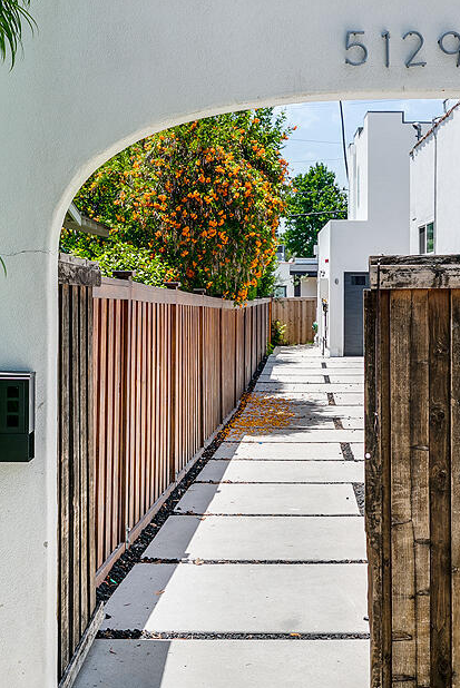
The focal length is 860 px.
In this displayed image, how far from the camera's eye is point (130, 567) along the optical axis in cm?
621

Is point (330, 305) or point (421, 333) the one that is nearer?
point (421, 333)

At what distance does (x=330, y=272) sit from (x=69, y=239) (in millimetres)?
13850

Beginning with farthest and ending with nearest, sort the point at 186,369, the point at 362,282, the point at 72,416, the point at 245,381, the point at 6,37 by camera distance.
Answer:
the point at 362,282 > the point at 245,381 > the point at 186,369 > the point at 72,416 > the point at 6,37

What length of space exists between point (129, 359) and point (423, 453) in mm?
3256

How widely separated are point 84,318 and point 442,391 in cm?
200

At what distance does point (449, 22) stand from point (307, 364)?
2057cm

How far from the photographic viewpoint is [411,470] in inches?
148

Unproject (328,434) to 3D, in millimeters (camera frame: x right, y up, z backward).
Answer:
(1366, -1261, -12014)

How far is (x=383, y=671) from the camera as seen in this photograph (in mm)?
3747

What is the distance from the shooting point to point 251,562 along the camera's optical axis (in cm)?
625

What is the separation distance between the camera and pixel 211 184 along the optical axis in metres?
12.4

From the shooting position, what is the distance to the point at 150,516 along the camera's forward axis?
7.37 meters

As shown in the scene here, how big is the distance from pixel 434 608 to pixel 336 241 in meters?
23.3

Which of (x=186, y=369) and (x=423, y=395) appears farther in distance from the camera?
(x=186, y=369)

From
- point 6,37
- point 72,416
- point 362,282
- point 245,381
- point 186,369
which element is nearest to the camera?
point 6,37

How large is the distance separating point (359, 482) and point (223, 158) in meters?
5.58

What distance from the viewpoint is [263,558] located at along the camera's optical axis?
20.8ft

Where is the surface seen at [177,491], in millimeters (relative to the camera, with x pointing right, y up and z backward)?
(-515, -1451, -8555)

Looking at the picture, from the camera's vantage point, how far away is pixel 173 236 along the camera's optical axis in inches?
493

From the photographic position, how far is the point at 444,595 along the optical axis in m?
3.76

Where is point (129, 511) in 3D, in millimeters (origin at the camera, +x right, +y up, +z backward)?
(-757, -1265, -6578)
